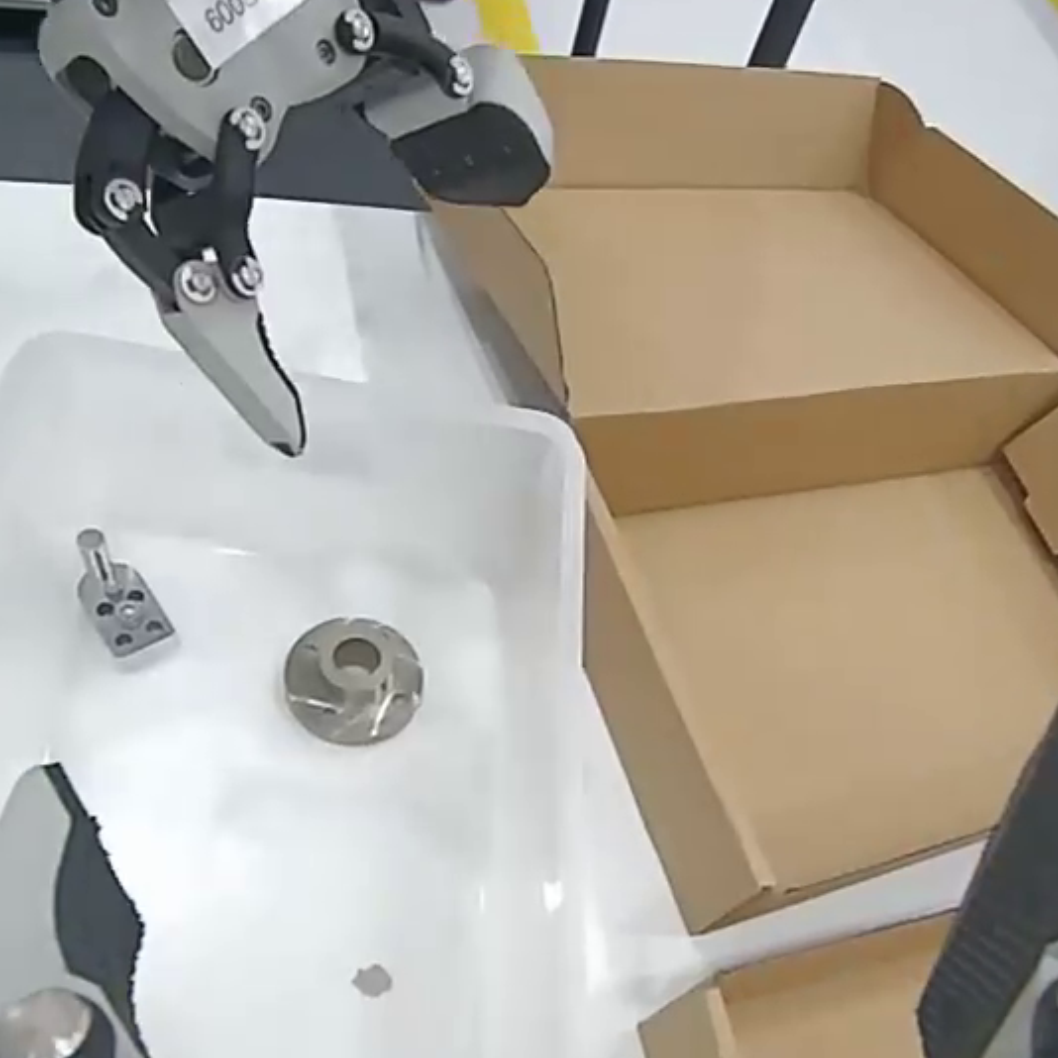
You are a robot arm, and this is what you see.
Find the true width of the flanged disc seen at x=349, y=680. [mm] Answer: ~53 mm.
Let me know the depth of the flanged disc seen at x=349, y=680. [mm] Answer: ~373 mm.
